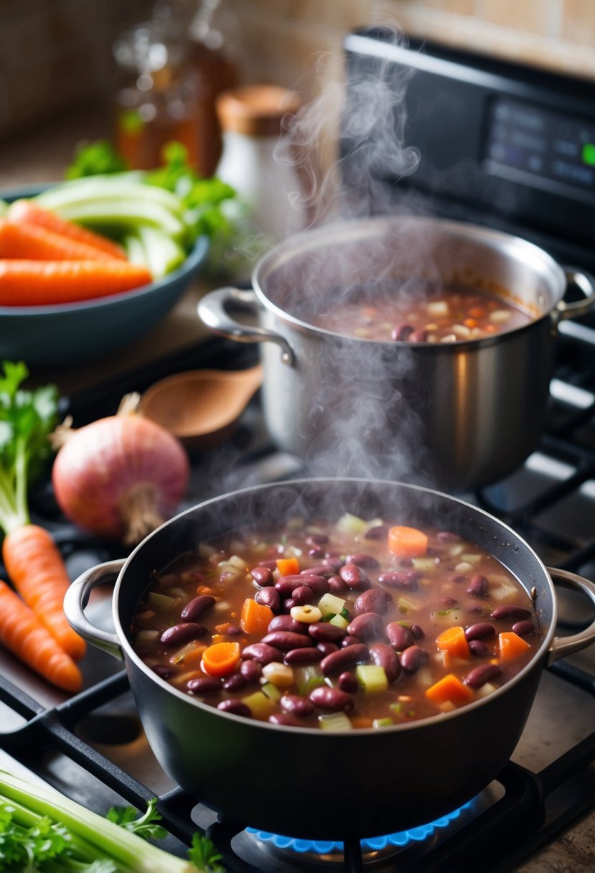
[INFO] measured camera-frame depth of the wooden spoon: 1.20 m.
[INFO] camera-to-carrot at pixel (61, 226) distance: 1.31 m.
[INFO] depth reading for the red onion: 1.07 m.
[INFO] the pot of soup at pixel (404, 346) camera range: 1.00 m.
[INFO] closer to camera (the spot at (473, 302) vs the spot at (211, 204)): The spot at (473, 302).
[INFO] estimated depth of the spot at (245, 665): 0.87 m.
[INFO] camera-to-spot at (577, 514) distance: 1.12 m.
